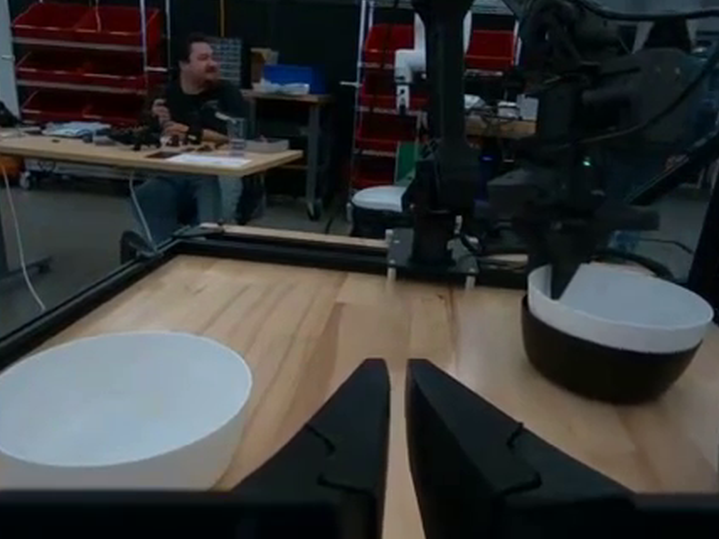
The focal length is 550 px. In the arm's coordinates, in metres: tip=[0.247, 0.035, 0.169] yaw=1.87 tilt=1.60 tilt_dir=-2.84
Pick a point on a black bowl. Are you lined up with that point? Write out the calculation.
Black bowl: pixel (605, 361)
Going straight down, the gripper lands: below the image
Offset right in the image ~ 0.212 m
Offset up in the image ~ 0.325 m
Image right, in the arm's axes = (cos(yaw), sin(yaw)) = (cos(1.87), sin(1.87)) = (-0.295, 0.956)
Image up, in the arm's axes = (-sin(yaw), cos(yaw)) = (-0.956, -0.295)
Move = offset right * image right + offset up * image up = 0.212 * (-0.295, 0.956) + 0.325 * (-0.956, -0.295) = (-0.373, 0.107) m
New position = tip + move = (0.247, 0.035) + (-0.373, 0.107) = (-0.126, 0.142) m
Length of the move = sqrt((-0.373)**2 + 0.107**2) = 0.388 m
Lined up (within 0.02 m)? 0.388 >= 0.02, so no
